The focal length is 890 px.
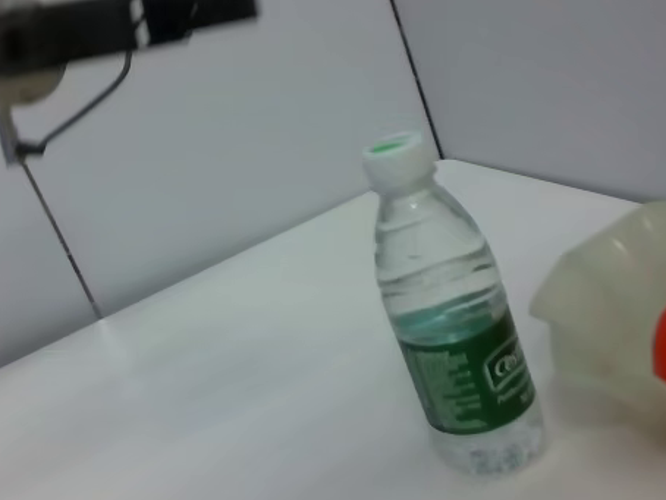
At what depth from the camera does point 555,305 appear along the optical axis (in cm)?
49.9

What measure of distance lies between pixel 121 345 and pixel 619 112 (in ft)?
1.505

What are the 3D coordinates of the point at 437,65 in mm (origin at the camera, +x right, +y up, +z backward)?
(104, 184, -889)

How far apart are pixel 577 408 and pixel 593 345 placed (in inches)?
1.41

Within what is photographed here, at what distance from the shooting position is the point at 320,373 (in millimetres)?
624

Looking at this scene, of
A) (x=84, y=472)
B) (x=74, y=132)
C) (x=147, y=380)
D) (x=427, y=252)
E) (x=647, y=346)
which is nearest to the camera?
(x=427, y=252)

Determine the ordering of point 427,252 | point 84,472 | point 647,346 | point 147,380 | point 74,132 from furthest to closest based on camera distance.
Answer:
point 74,132
point 147,380
point 84,472
point 647,346
point 427,252

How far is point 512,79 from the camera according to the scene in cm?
78.5

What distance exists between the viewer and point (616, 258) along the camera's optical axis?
0.534m

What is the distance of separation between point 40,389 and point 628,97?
53.1 cm

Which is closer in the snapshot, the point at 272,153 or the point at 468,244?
the point at 468,244

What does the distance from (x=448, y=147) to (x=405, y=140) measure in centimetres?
53.9

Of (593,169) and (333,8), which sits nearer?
(593,169)

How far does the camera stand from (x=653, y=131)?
2.157ft

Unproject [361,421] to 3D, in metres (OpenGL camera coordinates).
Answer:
(0.017, -0.106, -0.551)

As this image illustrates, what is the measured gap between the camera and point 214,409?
626mm

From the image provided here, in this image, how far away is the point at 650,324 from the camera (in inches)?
20.38

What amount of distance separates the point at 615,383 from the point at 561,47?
34.3cm

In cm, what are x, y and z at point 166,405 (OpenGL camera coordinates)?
(-12.3, -11.5, -65.6)

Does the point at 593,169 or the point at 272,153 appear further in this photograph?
the point at 272,153

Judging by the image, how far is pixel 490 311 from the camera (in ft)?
1.428

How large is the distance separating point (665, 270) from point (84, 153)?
53.9 centimetres

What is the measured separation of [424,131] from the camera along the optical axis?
3.140 ft
